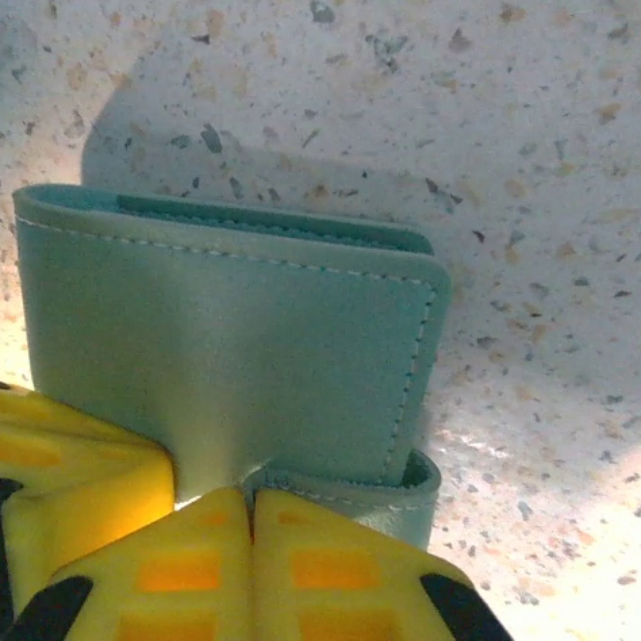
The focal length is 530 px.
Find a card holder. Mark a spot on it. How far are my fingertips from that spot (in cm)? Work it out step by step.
Where the fingertips would meet: at (254, 518), depth ≈ 9.3 cm
Card holder: at (261, 340), depth ≈ 8.5 cm
Ahead = object depth − fingertip depth = 8.5 − 9.3 = -0.8 cm
Right of the fingertips ≈ 0.1 cm
Down from the fingertips ≈ -3.2 cm
Distance = √(ahead² + right² + down²) = √((-0.8)² + 0.1² + (-3.2)²) = 3.3 cm
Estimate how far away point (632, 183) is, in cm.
7.9
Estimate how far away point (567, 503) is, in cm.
9.9
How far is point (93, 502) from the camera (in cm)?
7.5
